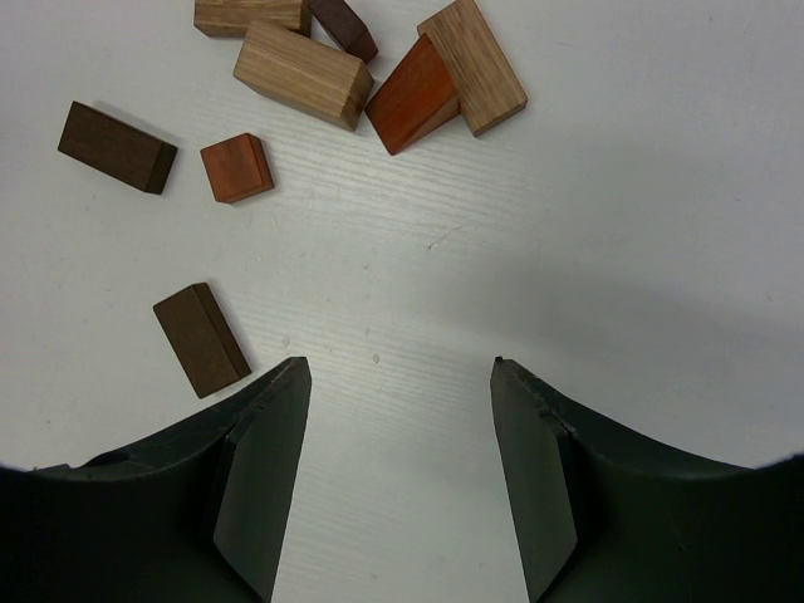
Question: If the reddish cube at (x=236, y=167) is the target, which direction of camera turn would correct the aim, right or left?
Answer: Left.

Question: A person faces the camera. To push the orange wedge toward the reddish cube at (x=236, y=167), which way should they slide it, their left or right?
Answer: Right.

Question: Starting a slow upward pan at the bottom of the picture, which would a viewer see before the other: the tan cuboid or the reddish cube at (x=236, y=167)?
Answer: The reddish cube.

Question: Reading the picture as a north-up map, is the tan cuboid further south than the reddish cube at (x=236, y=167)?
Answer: No.

